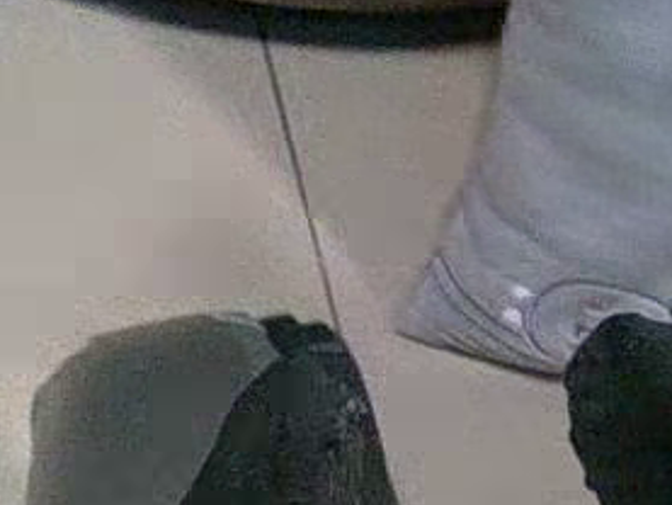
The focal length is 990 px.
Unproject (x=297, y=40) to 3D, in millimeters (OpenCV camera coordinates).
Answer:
(-24, -136, 658)

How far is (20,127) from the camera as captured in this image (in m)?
0.611

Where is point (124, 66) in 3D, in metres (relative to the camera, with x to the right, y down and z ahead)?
(-0.130, -0.114, 0.636)

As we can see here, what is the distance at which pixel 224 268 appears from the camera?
591 mm

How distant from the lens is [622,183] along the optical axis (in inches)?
17.75

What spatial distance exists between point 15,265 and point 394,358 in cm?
22.3

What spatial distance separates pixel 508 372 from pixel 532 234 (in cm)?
11.7

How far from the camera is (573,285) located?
0.501m

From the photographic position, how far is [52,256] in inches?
22.92

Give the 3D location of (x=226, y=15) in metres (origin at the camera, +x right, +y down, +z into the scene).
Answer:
(-0.070, -0.151, 0.659)

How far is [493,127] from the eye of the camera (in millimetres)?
487

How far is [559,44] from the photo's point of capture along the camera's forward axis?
43.0 centimetres

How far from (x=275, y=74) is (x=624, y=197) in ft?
0.891

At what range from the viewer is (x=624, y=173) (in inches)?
17.62

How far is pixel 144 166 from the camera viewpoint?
0.611m

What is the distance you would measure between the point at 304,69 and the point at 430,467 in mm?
267

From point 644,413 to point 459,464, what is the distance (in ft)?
1.599
